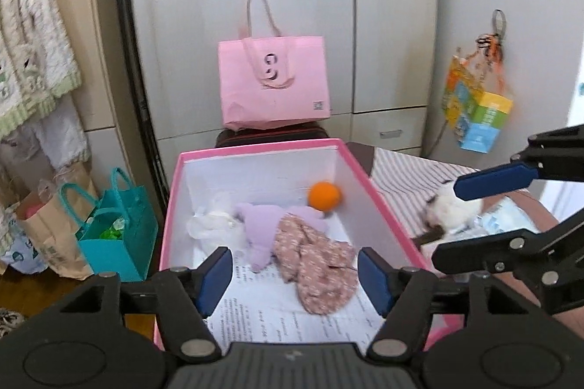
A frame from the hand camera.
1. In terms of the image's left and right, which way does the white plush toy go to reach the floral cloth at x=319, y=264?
left
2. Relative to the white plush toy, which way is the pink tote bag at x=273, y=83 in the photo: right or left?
left
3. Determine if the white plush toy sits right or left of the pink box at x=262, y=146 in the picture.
right
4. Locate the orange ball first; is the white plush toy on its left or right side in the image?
right
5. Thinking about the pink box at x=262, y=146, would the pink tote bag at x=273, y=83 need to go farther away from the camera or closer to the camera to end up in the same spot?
closer
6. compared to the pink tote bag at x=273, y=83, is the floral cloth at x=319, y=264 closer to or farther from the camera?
closer
